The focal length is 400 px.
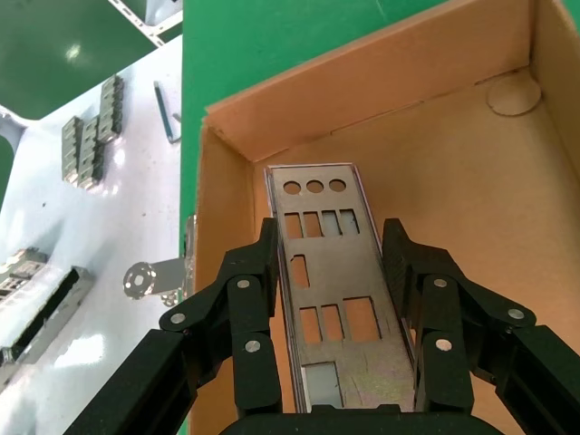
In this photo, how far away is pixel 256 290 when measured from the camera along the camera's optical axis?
0.384 feet

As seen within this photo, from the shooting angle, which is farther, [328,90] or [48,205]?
[48,205]

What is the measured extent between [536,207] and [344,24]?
185 mm

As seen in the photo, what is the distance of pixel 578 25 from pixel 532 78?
0.040 m

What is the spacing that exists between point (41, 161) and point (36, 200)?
2.97 inches

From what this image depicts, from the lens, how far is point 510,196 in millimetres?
184

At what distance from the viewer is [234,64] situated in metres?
0.320

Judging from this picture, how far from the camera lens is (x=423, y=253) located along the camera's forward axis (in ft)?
0.443

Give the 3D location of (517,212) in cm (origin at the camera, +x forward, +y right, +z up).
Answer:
(18.0, 10.7, 0.2)

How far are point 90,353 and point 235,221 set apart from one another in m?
0.317

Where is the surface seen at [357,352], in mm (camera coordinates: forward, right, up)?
(141, 25, -49)

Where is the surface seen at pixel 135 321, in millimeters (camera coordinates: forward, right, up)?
(423, -164, -111)

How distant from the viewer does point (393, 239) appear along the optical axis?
148 millimetres

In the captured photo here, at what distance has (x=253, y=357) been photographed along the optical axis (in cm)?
9.2

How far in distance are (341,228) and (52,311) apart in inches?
16.97

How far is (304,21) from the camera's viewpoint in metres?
0.301

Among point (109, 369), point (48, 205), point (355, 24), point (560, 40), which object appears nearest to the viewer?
point (560, 40)

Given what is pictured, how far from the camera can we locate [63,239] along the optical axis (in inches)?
21.43

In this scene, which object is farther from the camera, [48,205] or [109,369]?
[48,205]

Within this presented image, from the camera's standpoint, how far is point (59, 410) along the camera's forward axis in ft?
1.414

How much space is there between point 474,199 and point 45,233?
1.905ft

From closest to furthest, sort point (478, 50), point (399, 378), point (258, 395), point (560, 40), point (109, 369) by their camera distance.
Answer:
point (258, 395) → point (399, 378) → point (560, 40) → point (478, 50) → point (109, 369)

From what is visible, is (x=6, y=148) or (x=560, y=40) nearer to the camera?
(x=560, y=40)
